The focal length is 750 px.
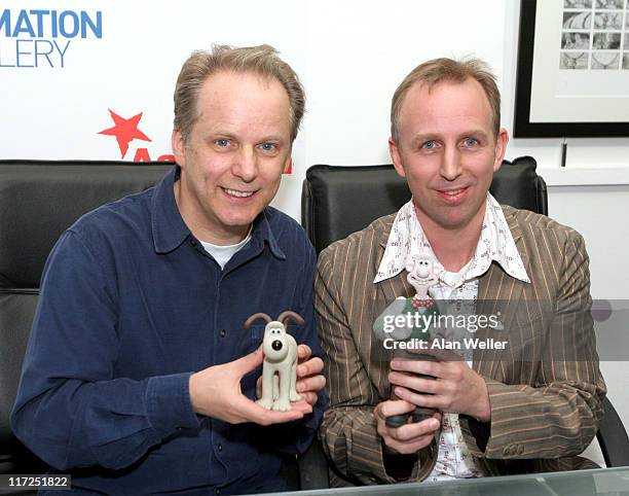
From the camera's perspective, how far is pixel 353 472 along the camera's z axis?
144 centimetres

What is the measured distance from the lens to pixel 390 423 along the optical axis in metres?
1.24

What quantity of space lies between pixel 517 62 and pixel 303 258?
102 centimetres

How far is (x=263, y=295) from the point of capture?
4.72 feet

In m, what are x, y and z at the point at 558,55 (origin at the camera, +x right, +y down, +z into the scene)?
(0.70, -0.55, 2.13)

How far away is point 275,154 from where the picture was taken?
136 cm

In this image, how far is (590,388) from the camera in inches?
56.6

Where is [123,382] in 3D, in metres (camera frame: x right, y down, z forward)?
(-0.32, 0.22, 1.25)

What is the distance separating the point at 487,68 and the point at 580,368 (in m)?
0.64

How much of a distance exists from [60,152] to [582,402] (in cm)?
143

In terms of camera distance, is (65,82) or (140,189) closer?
(140,189)

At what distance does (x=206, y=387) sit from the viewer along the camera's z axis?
1169mm

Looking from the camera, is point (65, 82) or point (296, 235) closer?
point (296, 235)

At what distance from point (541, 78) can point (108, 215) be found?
1.35 metres

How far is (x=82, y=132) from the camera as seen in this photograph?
2.00 meters

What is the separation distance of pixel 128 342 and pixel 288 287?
32 cm

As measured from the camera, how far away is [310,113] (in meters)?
2.10

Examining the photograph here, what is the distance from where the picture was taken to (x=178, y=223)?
1377mm

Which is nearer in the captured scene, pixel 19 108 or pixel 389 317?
pixel 389 317

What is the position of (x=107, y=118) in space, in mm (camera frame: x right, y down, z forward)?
(-555, -346, 2008)

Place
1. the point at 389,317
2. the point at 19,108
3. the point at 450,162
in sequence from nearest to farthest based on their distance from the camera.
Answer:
the point at 389,317 < the point at 450,162 < the point at 19,108

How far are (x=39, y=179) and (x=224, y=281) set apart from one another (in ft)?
1.60

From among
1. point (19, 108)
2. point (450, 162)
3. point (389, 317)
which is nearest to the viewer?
point (389, 317)
